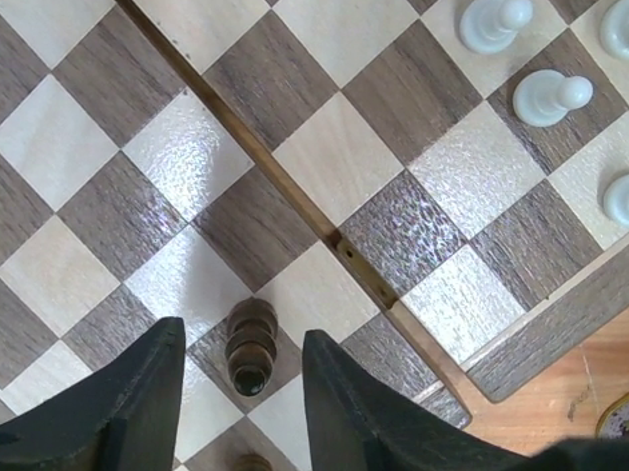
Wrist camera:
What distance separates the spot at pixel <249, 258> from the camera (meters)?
About 0.182 meters from the camera.
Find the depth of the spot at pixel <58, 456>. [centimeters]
Roughly 5.5 centimeters from the viewpoint.
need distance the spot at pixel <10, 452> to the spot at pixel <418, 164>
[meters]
I get 0.144 meters.
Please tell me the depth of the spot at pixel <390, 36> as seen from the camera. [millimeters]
173 millimeters from the camera.
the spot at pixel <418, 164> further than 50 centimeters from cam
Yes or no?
No
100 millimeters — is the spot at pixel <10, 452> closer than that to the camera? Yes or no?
Yes
